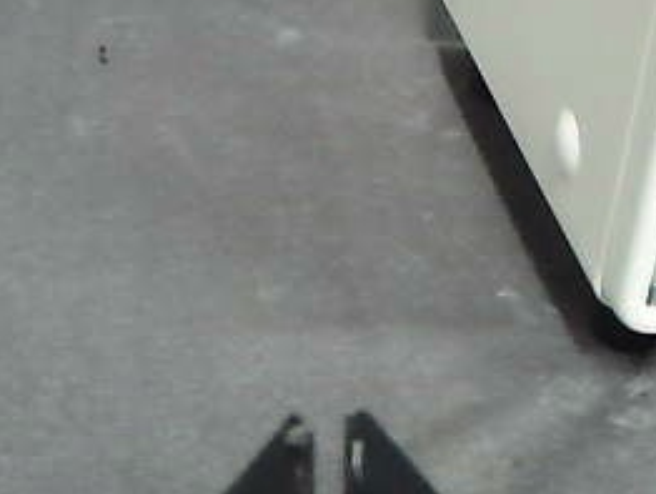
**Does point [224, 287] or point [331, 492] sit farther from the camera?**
point [224, 287]

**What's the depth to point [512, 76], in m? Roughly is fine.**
0.35 metres

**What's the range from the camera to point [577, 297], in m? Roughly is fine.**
0.34 metres

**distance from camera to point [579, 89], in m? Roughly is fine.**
0.30 metres

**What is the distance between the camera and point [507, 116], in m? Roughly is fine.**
0.36 metres

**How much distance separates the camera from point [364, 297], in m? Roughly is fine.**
0.33 metres

